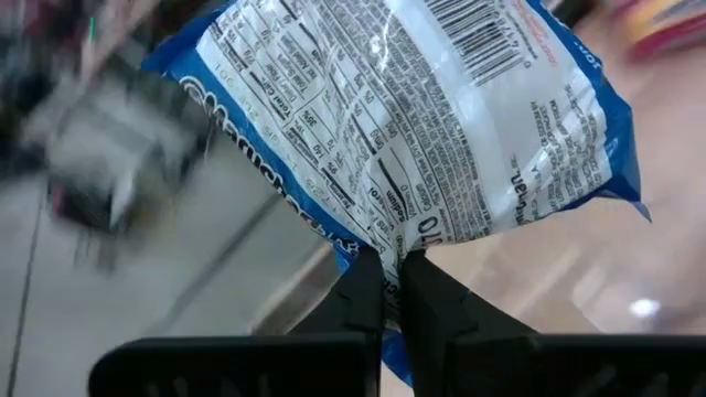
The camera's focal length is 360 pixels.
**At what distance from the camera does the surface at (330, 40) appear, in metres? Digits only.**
0.096

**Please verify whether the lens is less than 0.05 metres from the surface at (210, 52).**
no

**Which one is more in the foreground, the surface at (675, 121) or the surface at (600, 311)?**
surface at (600, 311)

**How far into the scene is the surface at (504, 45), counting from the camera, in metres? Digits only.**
0.097

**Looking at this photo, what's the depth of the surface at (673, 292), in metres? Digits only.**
0.236

